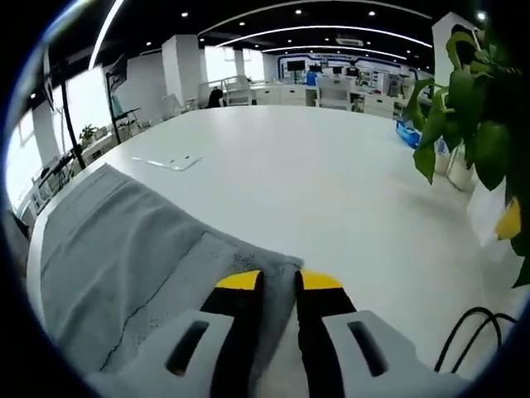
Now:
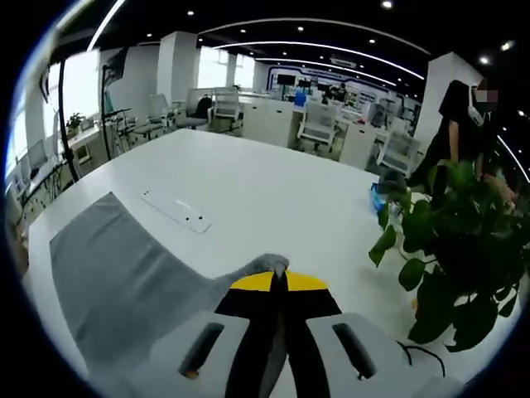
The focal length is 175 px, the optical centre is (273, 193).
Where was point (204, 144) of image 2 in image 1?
[210, 114]
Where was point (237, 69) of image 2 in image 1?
[245, 63]
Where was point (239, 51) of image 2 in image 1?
[244, 46]
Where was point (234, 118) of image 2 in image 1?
hidden
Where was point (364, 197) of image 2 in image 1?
[392, 135]
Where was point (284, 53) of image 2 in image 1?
[289, 41]
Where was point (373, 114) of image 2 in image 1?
[388, 84]
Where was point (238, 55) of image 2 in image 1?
[244, 50]
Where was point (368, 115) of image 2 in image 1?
[383, 86]
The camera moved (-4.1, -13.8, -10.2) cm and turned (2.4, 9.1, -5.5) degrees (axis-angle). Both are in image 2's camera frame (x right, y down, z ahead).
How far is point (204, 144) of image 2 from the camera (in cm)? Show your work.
Same point in image 1: (210, 114)
Lens distortion: too large to triangulate
Depth by eye ≈ 81.0 cm
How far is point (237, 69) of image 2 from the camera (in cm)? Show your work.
Same point in image 1: (245, 63)
Lens distortion: too large to triangulate
Depth by eye ≈ 550.1 cm
